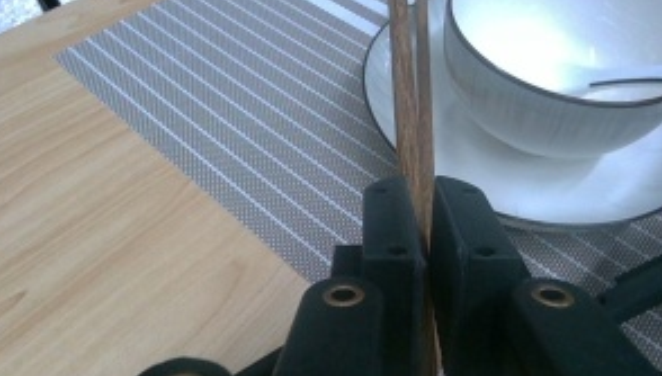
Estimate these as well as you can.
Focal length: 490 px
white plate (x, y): (573,188)
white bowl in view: yes
